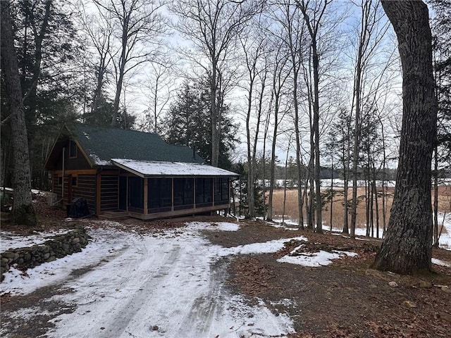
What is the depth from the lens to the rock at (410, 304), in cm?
387.7
